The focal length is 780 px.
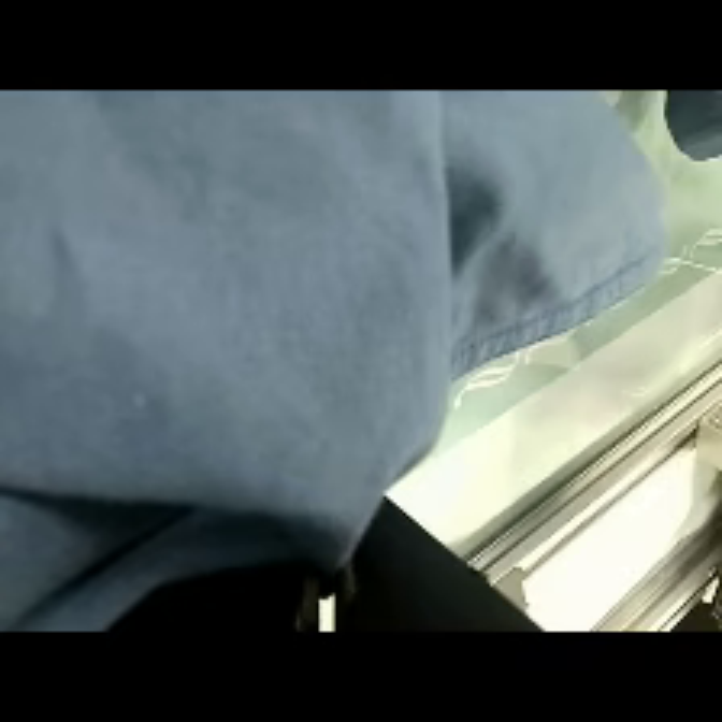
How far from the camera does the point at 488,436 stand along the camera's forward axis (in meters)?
0.291

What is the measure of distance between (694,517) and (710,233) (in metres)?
0.189

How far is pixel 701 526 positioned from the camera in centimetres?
46.7

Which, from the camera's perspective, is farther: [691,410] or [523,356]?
[691,410]

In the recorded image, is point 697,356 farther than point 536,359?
Yes

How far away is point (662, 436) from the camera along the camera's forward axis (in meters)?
0.390

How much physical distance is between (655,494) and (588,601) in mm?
66

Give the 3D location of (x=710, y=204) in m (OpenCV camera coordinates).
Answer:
(0.162, -0.074, 0.336)

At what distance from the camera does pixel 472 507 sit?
0.301 metres

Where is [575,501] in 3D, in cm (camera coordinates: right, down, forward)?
(10.9, 5.8, 35.2)

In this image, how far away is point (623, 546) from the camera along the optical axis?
0.404 metres

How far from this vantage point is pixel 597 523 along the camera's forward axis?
0.374m

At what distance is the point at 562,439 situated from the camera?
13.02 inches

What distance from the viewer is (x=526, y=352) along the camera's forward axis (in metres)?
0.289

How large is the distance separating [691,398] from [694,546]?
123mm

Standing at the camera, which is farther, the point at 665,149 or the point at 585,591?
the point at 585,591

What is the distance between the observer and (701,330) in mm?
375

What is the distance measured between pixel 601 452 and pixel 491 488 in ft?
0.269

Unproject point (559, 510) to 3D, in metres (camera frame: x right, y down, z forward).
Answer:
(0.099, 0.061, 0.345)

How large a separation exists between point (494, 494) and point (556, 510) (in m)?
0.051
